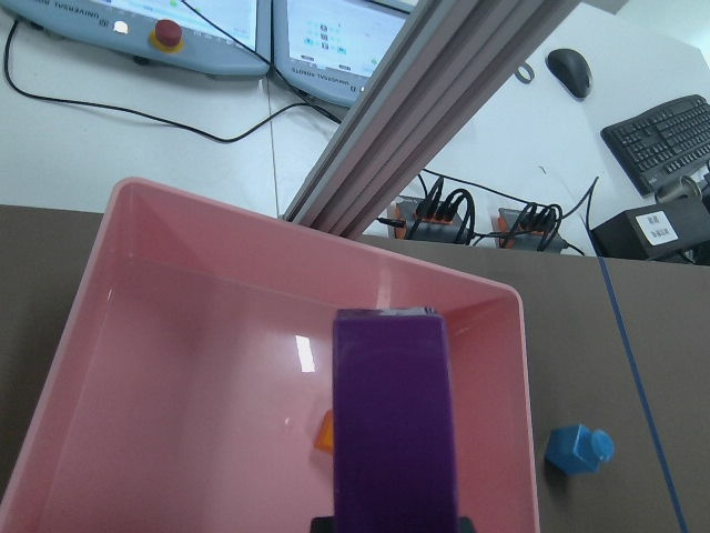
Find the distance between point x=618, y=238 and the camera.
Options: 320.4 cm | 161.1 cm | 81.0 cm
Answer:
81.0 cm
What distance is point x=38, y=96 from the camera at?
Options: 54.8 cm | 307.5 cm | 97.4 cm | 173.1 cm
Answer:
54.8 cm
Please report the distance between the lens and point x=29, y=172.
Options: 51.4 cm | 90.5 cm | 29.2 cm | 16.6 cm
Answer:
51.4 cm
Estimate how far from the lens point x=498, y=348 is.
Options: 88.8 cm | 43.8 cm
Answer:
43.8 cm
